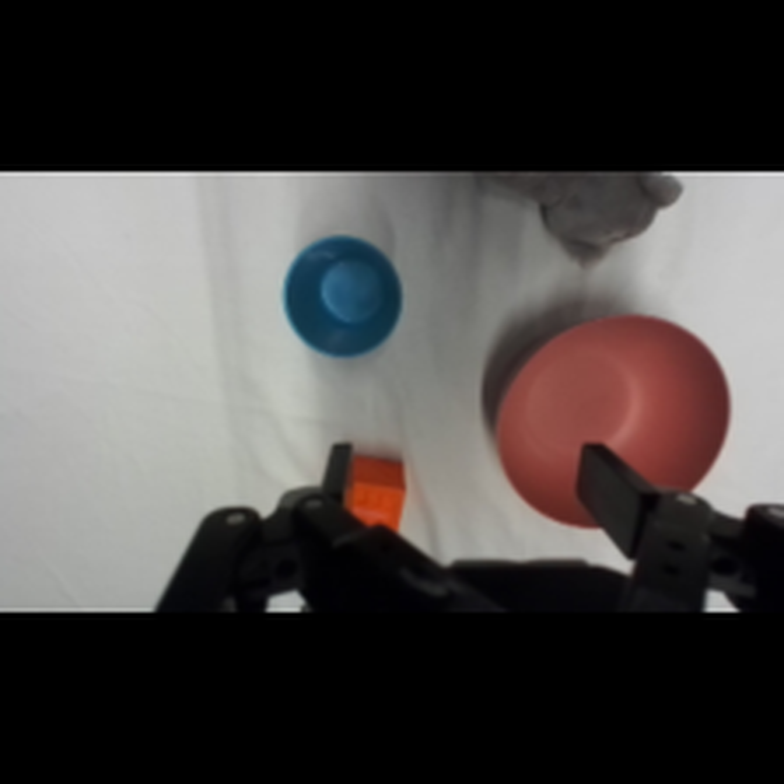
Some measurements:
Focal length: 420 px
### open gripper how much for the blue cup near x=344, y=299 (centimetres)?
About 9.1 centimetres.

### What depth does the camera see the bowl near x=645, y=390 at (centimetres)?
About 36.5 centimetres.

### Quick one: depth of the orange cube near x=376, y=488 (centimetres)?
About 35.2 centimetres.

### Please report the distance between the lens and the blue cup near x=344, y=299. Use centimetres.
About 35.3 centimetres.

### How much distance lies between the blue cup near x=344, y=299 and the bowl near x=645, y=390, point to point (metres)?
About 0.269 metres.

